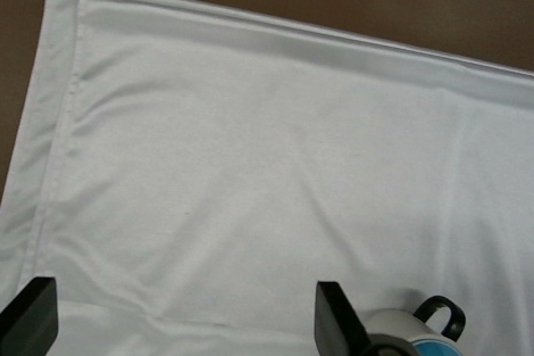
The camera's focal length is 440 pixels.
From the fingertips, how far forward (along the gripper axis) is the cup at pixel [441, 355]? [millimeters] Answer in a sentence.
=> The cup at pixel [441, 355] lies ahead of the gripper tips, along the gripper axis, by 223 millimeters.
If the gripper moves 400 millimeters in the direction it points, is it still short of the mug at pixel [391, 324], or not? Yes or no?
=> no
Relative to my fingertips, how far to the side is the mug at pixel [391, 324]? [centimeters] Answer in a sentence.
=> The side offset from the fingertips to the mug at pixel [391, 324] works out to 19.5 centimeters right.
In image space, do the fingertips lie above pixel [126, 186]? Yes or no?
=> No.
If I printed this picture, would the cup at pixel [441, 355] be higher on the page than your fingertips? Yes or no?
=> No.
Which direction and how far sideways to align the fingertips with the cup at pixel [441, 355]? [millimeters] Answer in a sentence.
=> The side-to-side move that centers the gripper on the cup at pixel [441, 355] is 217 millimeters right.
